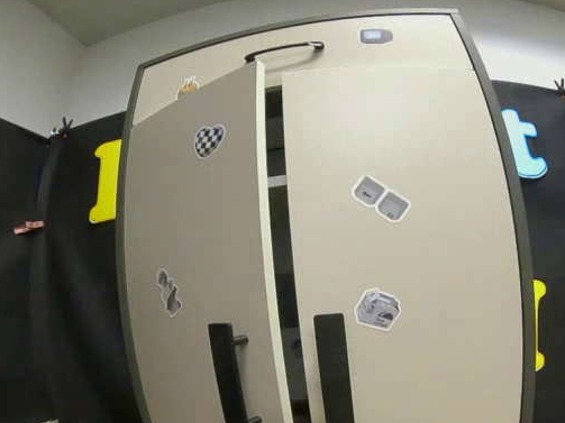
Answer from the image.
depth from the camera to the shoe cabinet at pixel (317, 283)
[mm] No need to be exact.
376

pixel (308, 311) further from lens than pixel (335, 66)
No.

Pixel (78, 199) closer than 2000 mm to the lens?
Yes.

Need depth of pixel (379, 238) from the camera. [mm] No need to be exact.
376

